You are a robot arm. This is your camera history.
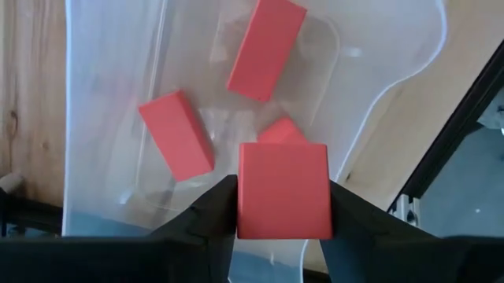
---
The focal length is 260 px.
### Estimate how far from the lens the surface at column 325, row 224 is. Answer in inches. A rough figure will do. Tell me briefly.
Looks like 3 in.

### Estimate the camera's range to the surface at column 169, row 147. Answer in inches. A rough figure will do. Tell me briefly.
7 in or so.

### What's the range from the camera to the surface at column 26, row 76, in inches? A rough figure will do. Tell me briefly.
Approximately 7 in.

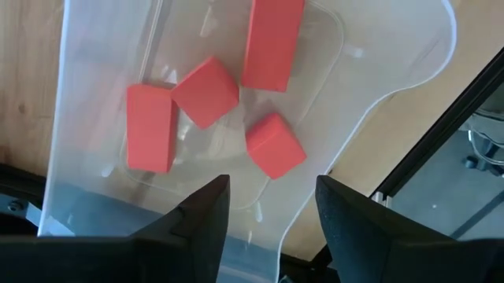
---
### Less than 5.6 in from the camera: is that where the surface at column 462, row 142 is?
No

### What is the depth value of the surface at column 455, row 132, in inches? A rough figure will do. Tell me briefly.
It's about 8 in away.

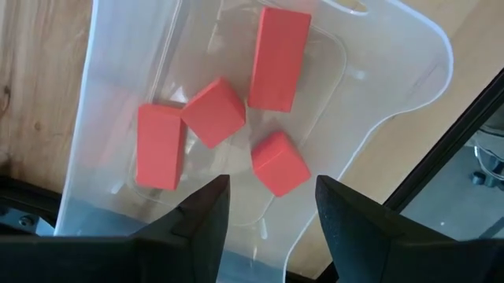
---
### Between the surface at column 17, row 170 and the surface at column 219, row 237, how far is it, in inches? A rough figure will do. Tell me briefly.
approx 8 in

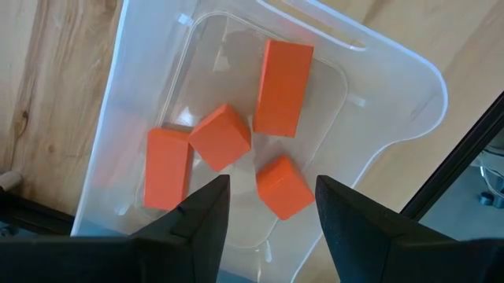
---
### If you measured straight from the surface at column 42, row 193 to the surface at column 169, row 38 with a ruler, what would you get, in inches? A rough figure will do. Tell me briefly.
It comes to 7 in.

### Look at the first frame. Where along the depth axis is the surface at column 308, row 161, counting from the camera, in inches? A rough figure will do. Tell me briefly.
About 3 in.

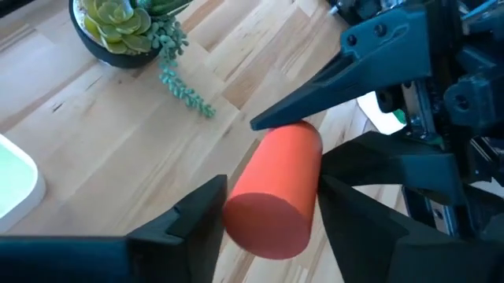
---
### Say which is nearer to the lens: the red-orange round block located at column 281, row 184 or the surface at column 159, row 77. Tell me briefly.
The red-orange round block located at column 281, row 184, I think.

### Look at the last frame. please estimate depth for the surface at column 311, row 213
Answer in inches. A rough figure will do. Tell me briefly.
Approximately 3 in.

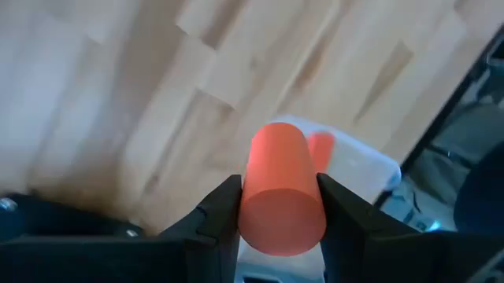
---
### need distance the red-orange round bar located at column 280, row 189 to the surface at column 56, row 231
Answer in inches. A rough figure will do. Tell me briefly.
Somewhere around 10 in.

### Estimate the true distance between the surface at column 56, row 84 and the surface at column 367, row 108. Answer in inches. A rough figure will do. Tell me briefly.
approx 13 in

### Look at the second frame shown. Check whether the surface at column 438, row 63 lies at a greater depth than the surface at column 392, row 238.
Yes

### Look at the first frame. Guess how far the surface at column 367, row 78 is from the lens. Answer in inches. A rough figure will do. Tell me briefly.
Around 7 in.

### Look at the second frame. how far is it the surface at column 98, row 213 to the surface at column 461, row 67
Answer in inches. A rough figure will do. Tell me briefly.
Just about 12 in.

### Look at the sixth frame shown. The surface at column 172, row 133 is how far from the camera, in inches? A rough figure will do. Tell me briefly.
Looks like 10 in.

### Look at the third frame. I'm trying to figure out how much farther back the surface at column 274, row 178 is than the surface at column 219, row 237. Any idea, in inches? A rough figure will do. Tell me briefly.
It's 4 in farther away.

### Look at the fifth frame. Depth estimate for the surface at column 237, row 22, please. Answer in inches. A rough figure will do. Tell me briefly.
About 17 in from the camera.

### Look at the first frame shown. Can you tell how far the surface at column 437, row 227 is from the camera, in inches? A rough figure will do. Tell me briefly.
The camera is 9 in from the surface at column 437, row 227.

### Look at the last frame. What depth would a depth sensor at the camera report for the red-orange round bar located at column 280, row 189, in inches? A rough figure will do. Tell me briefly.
It's about 3 in away.

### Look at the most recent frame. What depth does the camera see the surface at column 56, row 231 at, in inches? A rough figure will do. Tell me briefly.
9 in, roughly.

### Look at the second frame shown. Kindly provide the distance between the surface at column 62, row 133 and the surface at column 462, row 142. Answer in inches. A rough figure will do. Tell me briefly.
Estimated: 13 in.

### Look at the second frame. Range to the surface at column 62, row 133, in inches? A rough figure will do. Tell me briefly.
I'd say 7 in.

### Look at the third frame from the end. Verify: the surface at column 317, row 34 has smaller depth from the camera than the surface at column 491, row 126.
Yes

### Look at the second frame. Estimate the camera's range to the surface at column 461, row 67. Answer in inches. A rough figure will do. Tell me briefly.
Depth: 7 in.

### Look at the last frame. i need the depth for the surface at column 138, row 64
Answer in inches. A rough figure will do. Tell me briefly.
The camera is 9 in from the surface at column 138, row 64.

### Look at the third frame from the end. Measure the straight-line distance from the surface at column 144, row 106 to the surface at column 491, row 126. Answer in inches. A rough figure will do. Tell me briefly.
Roughly 11 in in a straight line.

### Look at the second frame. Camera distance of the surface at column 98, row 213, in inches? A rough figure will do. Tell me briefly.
Depth: 8 in.

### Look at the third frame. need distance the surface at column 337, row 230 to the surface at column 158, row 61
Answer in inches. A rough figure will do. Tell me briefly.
Close to 6 in.

